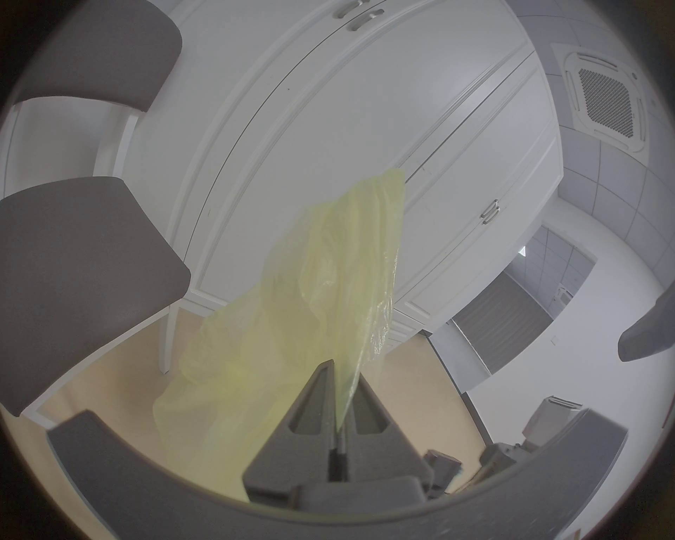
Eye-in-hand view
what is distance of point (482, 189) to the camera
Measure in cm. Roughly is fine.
It's 52 cm away.
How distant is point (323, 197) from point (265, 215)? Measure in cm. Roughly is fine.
16 cm or so.
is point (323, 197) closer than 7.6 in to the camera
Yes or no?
no
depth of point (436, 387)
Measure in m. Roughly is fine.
Maybe 1.44 m.
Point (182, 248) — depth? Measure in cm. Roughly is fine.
That's 43 cm.
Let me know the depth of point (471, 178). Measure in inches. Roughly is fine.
Roughly 19 in.
